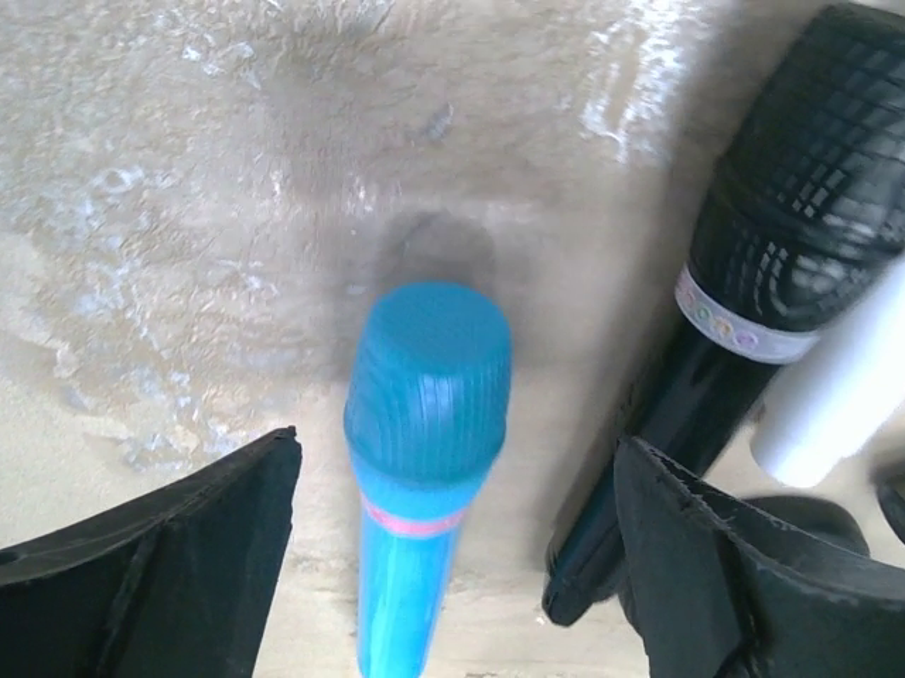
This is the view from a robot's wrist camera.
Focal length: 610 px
Prompt: how far is the hand from the blue mic near (426, 383) at the finger tips
Report lengths in m. Roughly is fine. Tell me briefly.
Response: Close to 0.02 meters.

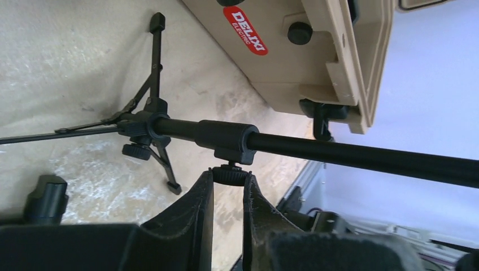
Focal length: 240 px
Prompt: how far is the hand from the tripod stand near (148, 121) at the finger tips
Report lengths in m. Roughly is fine. Tell me briefly.
Response: Close to 0.08 meters.

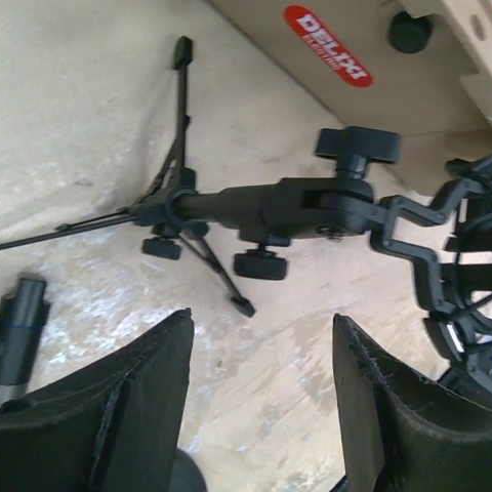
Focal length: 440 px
Prompt: how far is the hand from the shock mount near (287, 205) at the finger tips
Report lengths in m. Roughly is fine. Tell me briefly.
Response: Close to 0.04 meters.

